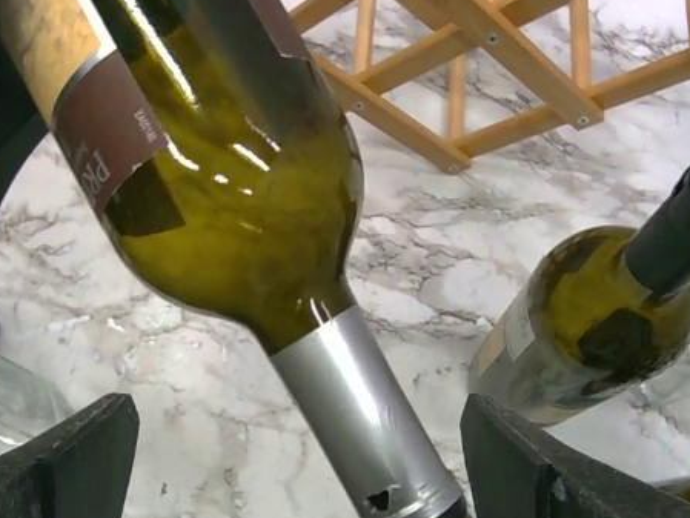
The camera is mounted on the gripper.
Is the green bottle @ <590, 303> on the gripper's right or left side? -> Right
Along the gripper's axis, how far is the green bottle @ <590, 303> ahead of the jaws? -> About 107 millimetres
